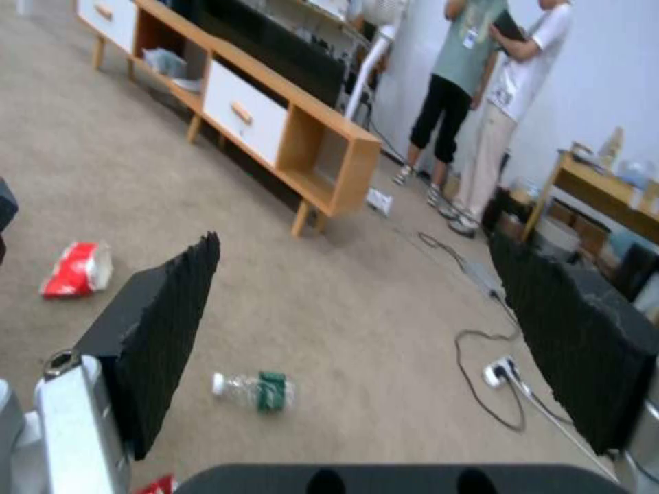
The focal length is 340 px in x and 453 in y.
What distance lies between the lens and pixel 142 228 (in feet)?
3.287

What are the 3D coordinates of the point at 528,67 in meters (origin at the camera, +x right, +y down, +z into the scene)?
(1.485, -1.005, 2.488)

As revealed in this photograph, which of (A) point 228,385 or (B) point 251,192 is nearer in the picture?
(A) point 228,385

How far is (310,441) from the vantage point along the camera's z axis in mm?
718

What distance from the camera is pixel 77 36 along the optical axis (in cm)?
214.8

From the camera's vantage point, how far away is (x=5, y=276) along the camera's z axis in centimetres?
69.0

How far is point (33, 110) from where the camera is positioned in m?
1.226

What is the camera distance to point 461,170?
3.861m

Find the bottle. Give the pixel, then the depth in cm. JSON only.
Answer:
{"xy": [257, 391], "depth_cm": 70.0}

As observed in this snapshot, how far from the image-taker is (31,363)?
588 millimetres

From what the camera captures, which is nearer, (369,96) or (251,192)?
(251,192)

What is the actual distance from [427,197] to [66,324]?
297.2cm

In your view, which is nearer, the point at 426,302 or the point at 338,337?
the point at 338,337

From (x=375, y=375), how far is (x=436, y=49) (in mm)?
3434

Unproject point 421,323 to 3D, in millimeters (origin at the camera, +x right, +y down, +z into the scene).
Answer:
(361, 229, 1319)

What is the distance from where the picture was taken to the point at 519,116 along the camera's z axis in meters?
2.594

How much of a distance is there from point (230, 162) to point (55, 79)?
806 mm

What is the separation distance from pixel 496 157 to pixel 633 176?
0.880 metres
